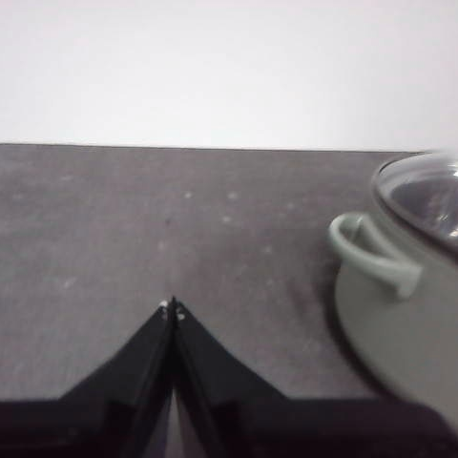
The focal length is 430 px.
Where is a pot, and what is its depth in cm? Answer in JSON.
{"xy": [408, 325], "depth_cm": 27.8}
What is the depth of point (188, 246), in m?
0.499
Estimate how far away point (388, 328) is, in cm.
29.4
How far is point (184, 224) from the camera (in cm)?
54.1
